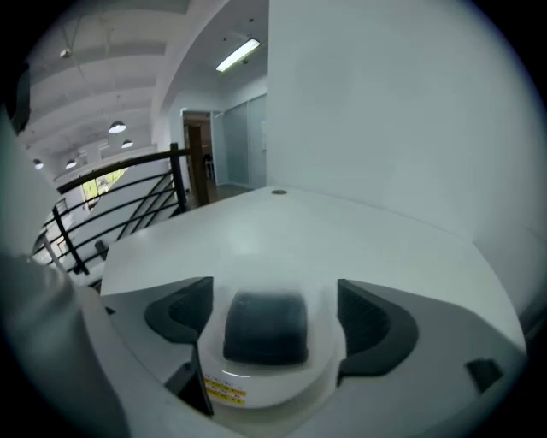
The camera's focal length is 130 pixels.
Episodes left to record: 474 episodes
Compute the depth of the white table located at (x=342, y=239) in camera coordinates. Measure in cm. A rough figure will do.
about 23 cm
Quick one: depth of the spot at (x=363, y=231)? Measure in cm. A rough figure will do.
about 26 cm
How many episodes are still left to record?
474 episodes
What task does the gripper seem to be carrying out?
It seems to be positioned over a mostly bare white surface, with no clear task under way yet.
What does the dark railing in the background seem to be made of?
It seems to be made of dark-painted metal bars, perhaps with a wooden handrail.
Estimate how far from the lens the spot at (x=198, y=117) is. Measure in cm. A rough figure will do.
about 313 cm
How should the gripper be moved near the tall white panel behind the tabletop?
Slowly, without bumping it.
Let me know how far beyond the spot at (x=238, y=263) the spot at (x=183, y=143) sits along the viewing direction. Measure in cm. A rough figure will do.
about 256 cm
